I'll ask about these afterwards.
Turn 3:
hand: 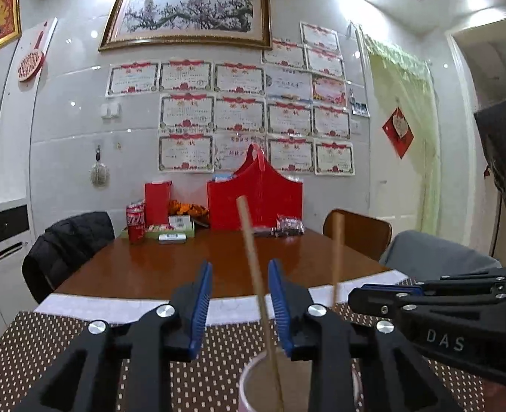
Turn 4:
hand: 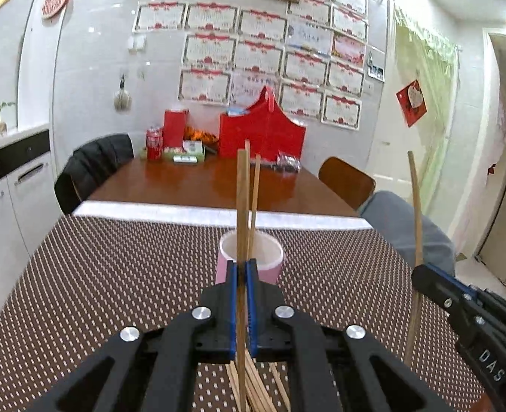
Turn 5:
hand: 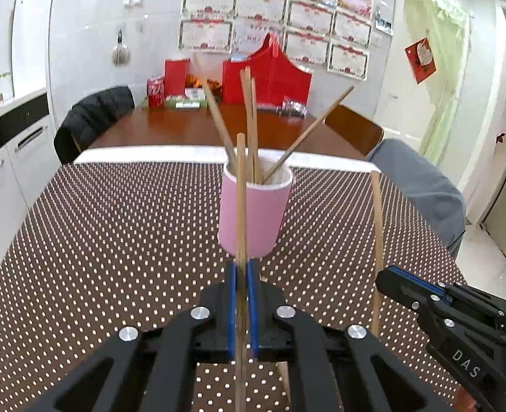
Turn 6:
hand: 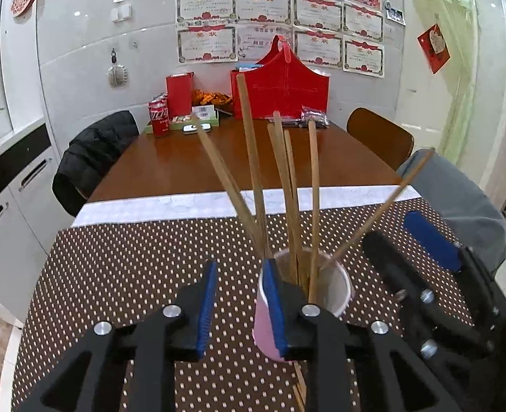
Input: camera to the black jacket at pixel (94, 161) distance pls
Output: The depth is 0.59 metres.
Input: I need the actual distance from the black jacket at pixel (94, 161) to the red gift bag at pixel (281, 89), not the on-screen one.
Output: The distance is about 0.75 metres.
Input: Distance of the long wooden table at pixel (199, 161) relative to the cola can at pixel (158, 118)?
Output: Somewhere around 0.30 metres.
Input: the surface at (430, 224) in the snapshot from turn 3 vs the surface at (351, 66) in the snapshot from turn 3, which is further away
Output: It would be the surface at (430, 224) in the snapshot from turn 3.
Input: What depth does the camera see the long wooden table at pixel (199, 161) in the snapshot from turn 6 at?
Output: That's 0.58 metres.
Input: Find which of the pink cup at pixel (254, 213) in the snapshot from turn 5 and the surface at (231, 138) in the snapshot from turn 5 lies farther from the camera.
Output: The surface at (231, 138) in the snapshot from turn 5 is further away.
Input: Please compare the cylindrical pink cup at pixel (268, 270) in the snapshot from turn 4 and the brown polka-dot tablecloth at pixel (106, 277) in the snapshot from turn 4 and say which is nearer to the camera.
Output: It looks like the cylindrical pink cup is nearer.
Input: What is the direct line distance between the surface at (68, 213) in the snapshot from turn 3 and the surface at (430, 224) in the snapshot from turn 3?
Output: Close to 2.75 metres.
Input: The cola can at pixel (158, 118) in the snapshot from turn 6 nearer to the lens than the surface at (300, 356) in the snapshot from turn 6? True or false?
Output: false
